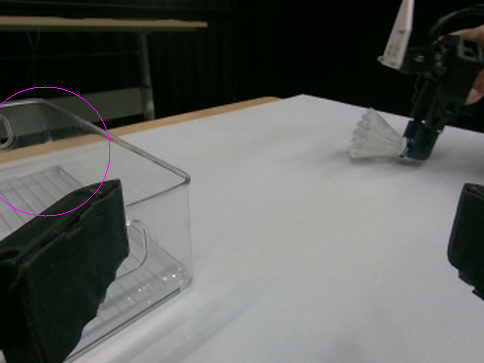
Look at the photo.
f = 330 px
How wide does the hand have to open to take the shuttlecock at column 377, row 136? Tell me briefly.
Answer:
The shuttlecock at column 377, row 136: about 5.5cm.
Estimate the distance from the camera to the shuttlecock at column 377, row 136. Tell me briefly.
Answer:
40.7cm.
